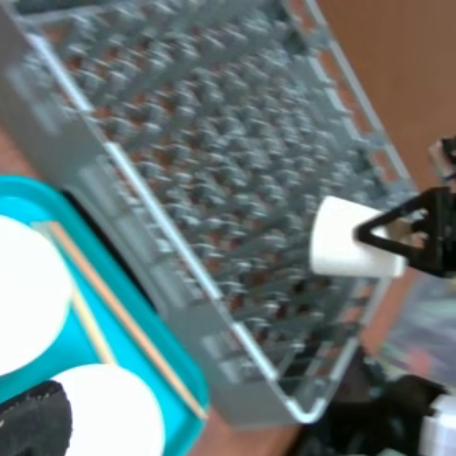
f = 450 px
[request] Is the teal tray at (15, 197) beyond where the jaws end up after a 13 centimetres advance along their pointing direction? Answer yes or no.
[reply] yes
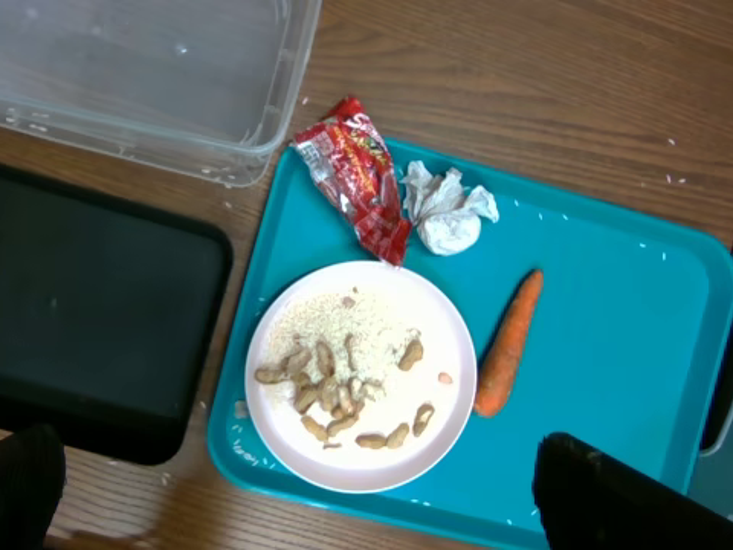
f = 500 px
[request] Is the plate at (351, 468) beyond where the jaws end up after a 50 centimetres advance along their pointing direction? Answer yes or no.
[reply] no
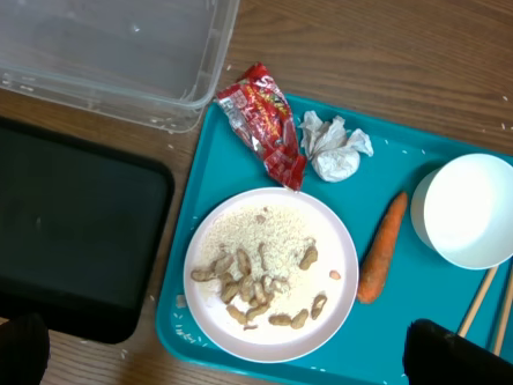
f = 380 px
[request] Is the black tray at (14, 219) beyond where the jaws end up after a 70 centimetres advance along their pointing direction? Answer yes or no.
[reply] no
